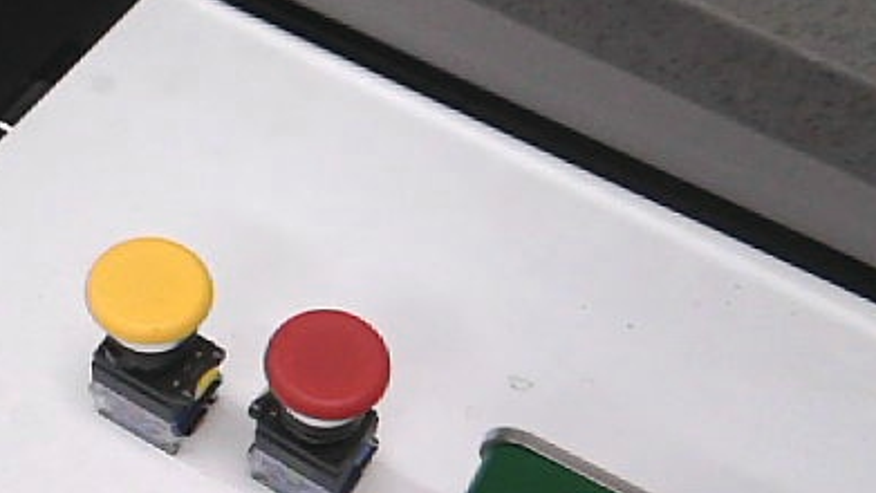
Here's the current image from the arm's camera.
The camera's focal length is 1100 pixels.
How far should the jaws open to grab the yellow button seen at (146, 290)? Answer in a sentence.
The real width of the yellow button seen at (146, 290) is roughly 1.4 in.
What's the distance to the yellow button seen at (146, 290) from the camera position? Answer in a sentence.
The yellow button seen at (146, 290) appears at a camera distance of 12.9 in.
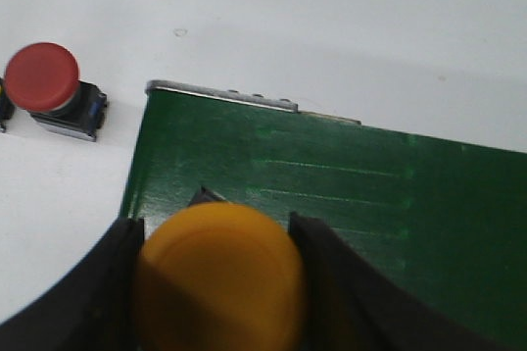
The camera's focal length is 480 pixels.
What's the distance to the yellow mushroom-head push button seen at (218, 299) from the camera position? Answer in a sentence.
The yellow mushroom-head push button seen at (218, 299) appears at a camera distance of 3.9 in.
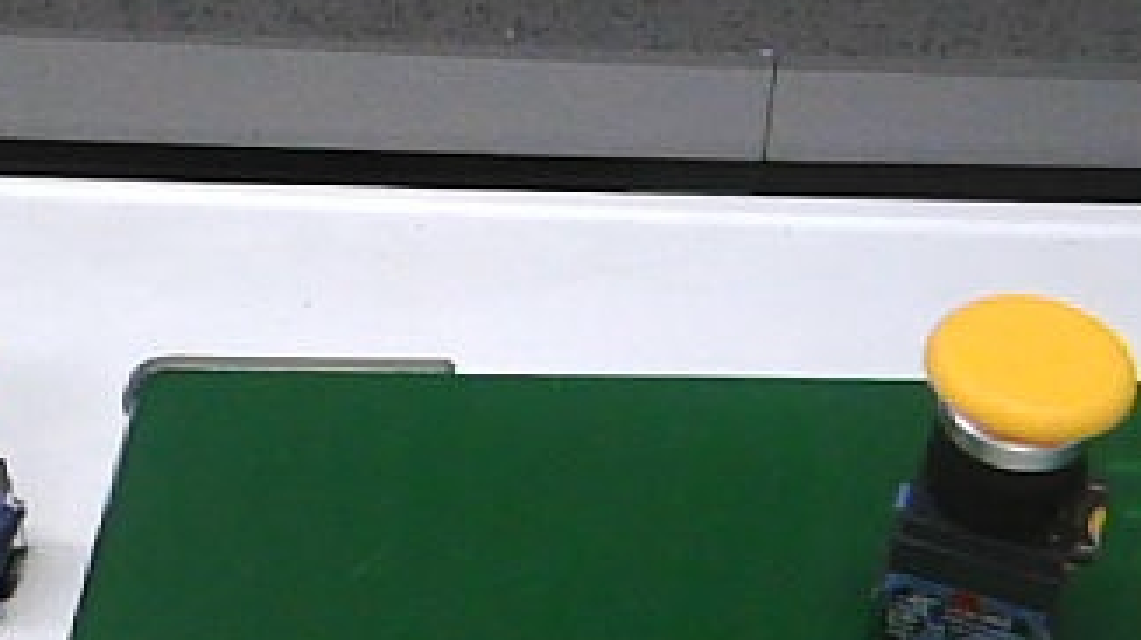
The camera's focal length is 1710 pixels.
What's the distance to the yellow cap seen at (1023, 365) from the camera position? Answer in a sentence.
The yellow cap seen at (1023, 365) appears at a camera distance of 12.2 in.
